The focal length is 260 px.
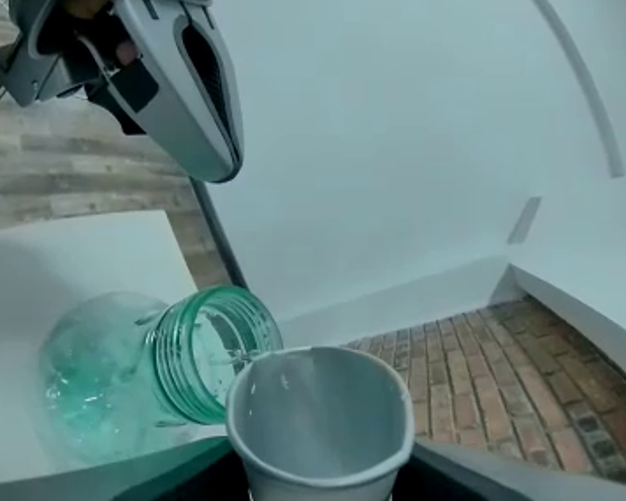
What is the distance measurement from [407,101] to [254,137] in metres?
0.787

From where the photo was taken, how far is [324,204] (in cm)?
133.5

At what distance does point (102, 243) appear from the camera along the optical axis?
11.35 inches

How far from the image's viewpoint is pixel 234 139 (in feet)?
0.461

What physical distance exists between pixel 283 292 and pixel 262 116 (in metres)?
0.961

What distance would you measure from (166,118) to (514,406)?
688 mm

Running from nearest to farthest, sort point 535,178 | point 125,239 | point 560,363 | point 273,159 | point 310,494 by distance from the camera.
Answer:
point 310,494 → point 125,239 → point 560,363 → point 535,178 → point 273,159

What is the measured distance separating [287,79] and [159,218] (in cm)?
126.0

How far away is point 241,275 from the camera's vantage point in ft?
5.127

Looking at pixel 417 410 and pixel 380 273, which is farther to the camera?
pixel 380 273

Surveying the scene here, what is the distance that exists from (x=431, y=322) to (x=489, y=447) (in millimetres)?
708

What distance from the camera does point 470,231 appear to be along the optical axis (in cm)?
110.7

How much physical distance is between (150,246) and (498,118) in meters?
1.360

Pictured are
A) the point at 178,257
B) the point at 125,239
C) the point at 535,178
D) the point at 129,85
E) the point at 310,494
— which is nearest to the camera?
the point at 310,494

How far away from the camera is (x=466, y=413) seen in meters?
0.460

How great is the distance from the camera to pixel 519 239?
3.087ft

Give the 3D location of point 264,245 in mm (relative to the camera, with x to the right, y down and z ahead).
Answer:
(-268, -33, 1487)

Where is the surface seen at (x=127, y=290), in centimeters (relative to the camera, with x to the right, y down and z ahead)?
(-23.3, 4.2, 29.5)

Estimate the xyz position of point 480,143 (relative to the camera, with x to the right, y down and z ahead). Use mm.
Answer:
(721, -497, 1054)

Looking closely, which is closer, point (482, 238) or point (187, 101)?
point (187, 101)

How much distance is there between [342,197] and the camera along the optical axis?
4.267 feet

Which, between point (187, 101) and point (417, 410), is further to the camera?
point (417, 410)

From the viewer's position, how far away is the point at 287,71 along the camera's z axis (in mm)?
1315
